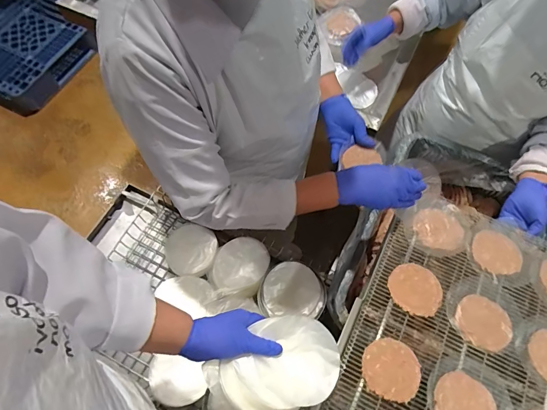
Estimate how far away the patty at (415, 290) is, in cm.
61.6
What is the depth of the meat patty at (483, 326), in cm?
59.4
